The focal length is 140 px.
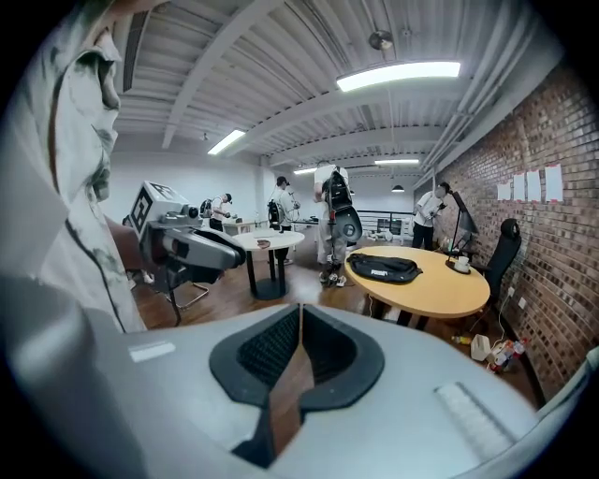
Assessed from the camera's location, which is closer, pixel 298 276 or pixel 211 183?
pixel 298 276

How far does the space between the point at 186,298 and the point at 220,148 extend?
9.630ft

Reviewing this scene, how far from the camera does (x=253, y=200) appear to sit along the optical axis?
4947 millimetres

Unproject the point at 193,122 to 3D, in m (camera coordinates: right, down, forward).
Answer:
(-2.354, -2.526, 2.132)

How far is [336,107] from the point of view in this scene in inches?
69.11

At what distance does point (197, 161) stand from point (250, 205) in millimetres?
2232

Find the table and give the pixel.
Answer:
(439, 292)

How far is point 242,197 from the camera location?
4601 millimetres

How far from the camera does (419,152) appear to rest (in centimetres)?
365.2

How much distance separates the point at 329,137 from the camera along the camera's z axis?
3.522 metres

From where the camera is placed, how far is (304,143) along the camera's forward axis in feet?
13.060

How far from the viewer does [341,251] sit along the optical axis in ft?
6.350

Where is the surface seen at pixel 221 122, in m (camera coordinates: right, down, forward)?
(-1.772, -2.575, 2.400)

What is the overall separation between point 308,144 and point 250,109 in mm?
2171

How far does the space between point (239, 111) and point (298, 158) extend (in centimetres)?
252.2

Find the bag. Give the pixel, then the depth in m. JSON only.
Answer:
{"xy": [385, 269], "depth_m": 0.756}

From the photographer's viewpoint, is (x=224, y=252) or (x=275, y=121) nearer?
(x=224, y=252)

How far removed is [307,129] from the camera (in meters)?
3.189

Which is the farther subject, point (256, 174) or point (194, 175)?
point (256, 174)
